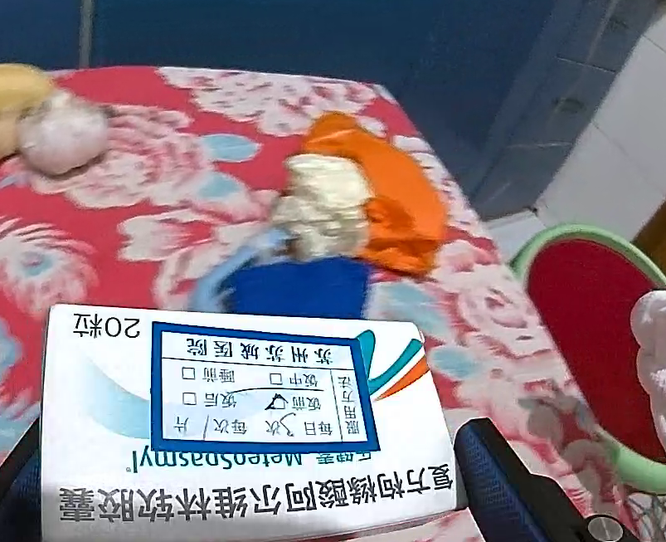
Q: What depth would a depth sensor at the camera report for point (597, 9)? Roughly is fine. Tell me briefly.
A: About 84 centimeters.
Q: point (556, 418) or point (357, 358) nearer to camera
Tell me briefly.
A: Point (357, 358).
Q: Who is nearer to the camera, point (639, 202) or point (430, 321)? Tell me briefly.
A: Should be point (430, 321).
Q: How far into the scene is point (312, 271), counting from the camera? Roughly is fine. Answer in a sentence.
A: Its depth is about 24 centimeters.
Q: Point (495, 97) closer than 200 centimeters to the lens? True or false?
A: True
Q: Let me check the distance from point (639, 202) to point (430, 321). Roughly is fine. Tell me briefly.
A: approx 121 centimeters
Q: If you measured straight from point (357, 358) to point (556, 418) with a ruler, what would you get? Roughly is fine. Answer in a sentence.
A: I'd say 21 centimeters.
